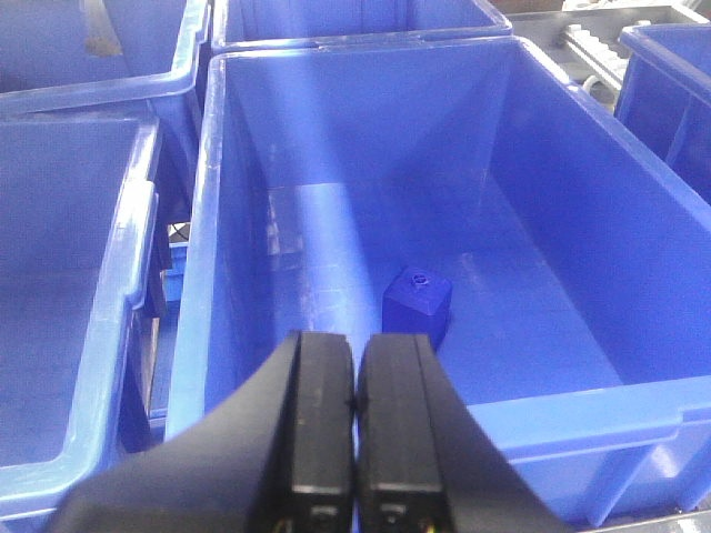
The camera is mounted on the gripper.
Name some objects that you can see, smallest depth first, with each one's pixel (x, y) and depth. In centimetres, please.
blue plastic bin: [577, 262], 51.4 cm
blue plastic bin: [78, 198], 52.2 cm
blue plastic bin: [664, 101], 58.1 cm
blue plastic bin: [54, 54], 74.3 cm

